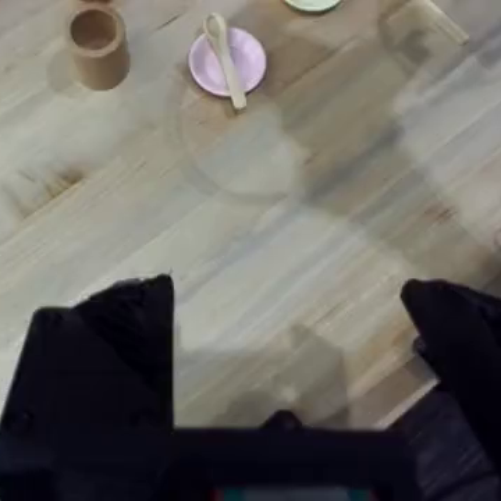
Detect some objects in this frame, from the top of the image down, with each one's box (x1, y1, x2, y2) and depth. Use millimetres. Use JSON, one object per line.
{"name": "wooden cup", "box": [67, 1, 129, 90], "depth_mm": 515}
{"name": "wooden spoon", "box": [203, 14, 246, 111], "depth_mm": 526}
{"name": "pink plate", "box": [188, 28, 267, 97], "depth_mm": 528}

